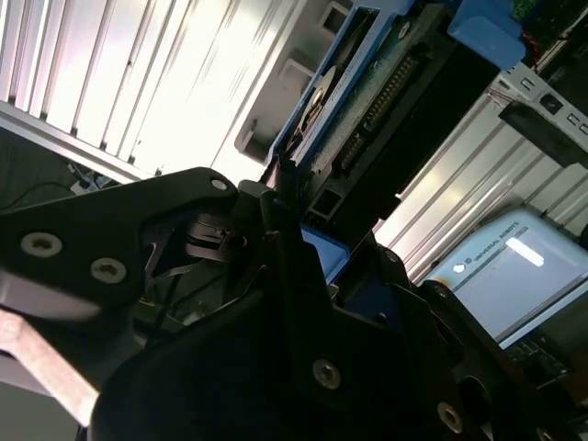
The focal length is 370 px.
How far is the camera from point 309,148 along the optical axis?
149 mm

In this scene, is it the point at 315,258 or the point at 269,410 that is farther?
the point at 315,258

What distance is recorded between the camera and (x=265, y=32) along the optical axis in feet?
1.376

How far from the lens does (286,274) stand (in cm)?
8.3

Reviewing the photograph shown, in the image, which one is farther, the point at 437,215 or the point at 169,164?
the point at 437,215

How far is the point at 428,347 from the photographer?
0.085m

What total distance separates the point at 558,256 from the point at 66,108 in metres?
0.727

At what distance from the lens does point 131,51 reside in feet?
1.422

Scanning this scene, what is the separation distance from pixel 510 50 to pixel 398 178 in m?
0.045

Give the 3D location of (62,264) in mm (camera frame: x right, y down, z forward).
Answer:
(-41, 8, 65)

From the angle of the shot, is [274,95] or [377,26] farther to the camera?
[274,95]

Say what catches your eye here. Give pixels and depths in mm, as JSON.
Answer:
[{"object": "disk", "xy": [363, 105], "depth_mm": 119}]

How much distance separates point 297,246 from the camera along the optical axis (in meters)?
0.093

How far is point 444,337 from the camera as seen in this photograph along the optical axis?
0.106 metres

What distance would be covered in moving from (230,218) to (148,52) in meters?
0.412

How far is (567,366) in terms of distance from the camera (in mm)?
1884

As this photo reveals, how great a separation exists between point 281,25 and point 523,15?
262 mm

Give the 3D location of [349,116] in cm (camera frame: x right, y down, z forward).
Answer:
(2.0, -3.6, 12.8)
